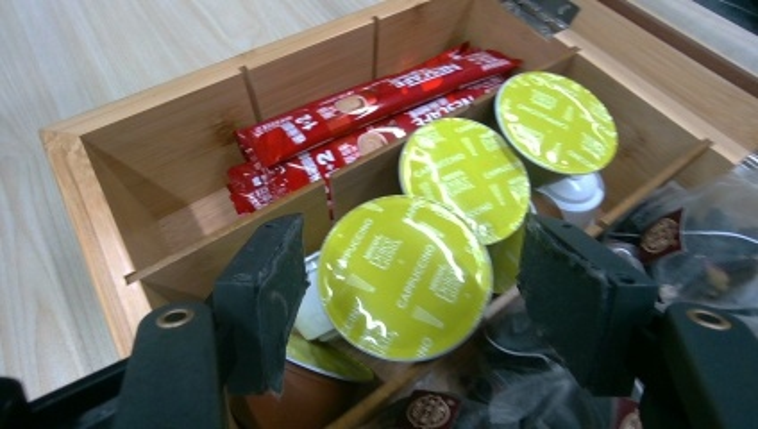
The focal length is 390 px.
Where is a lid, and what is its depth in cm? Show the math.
Pixel: (403, 263)
Endpoints: (342, 218), (462, 339)
Span in the image = sqrt((462 - 342)**2 + (339 - 218)**2) = 170 px
Physical span ~ 5.2 cm
Depth = focal length * physical span / span in the image = 390 * 5.2 / 170 = 11.9 cm
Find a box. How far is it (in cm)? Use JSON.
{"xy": [143, 154], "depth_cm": 16.8}
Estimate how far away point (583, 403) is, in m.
0.115
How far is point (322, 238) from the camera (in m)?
0.167
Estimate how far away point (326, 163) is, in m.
0.173
